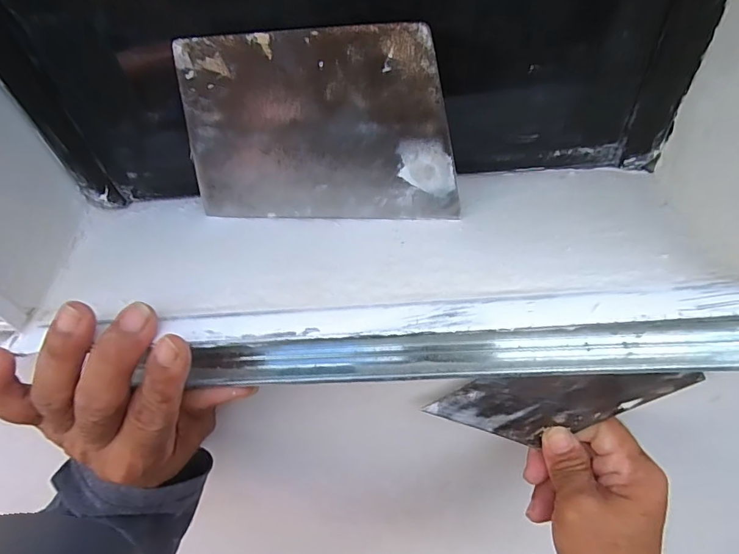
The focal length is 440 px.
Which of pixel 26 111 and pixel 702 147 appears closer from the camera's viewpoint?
pixel 702 147

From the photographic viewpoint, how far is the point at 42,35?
203 mm

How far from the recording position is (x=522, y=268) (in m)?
0.21

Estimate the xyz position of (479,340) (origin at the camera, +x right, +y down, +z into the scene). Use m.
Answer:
(0.059, 0.034, 0.235)

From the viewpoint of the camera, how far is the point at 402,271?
0.714 ft

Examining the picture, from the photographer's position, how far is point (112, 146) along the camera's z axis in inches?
9.59

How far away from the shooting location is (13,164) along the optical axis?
228 mm

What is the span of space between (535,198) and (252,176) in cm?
15.4

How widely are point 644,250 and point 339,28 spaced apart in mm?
170

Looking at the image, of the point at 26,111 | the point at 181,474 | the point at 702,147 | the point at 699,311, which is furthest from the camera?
the point at 181,474

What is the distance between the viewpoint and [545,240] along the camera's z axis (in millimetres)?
219

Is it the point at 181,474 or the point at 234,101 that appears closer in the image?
the point at 234,101

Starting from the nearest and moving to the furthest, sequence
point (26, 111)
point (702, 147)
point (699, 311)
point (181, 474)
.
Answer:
point (699, 311) → point (702, 147) → point (26, 111) → point (181, 474)

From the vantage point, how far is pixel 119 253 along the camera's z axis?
25.3cm

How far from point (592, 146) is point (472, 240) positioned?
86 mm

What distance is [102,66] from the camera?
0.702ft

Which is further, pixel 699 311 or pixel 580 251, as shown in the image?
pixel 580 251

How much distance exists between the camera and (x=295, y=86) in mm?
203

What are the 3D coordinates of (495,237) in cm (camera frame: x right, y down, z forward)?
(6.5, -2.0, 22.4)

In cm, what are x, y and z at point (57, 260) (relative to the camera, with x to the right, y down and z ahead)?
(-17.2, -0.9, 24.3)

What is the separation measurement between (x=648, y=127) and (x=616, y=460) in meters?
0.20

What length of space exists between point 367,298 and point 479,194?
0.298 ft

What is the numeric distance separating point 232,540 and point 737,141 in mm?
1291
